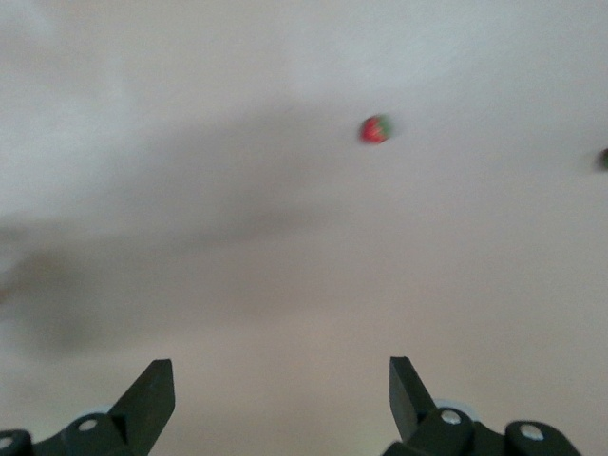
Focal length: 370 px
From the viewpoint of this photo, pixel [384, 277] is 517 mm away.
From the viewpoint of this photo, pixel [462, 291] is 515 mm away.
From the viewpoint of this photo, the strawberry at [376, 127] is 442 mm away.
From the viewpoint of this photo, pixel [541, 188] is 457 mm away.
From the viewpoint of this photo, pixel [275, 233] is 507 mm away.
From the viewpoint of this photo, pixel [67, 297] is 572 mm away.
